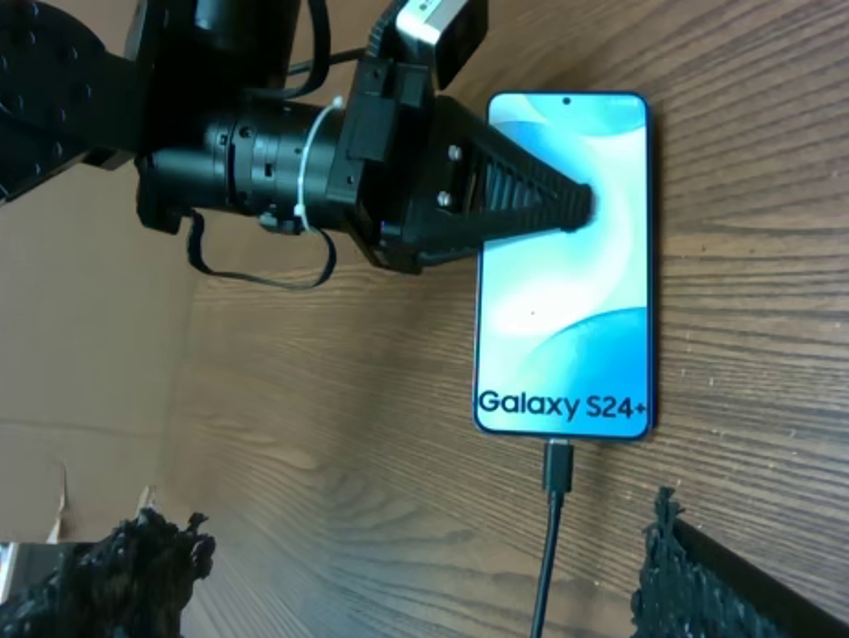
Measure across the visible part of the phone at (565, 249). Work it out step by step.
Actual size: about 15.8 cm
Endpoints: (565, 92), (565, 436)
Size in the image = 436 - 92 = 344 px
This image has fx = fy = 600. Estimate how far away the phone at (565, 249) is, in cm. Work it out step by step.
Distance = focal length * actual size / size in the image = 600 * 15.8 / 344 = 27.6 cm
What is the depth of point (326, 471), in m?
0.470
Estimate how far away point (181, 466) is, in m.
0.763
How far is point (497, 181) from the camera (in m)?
0.260
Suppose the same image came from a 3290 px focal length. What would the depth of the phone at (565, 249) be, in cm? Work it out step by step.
Distance = focal length * actual size / size in the image = 3290 * 15.8 / 344 = 151.1 cm
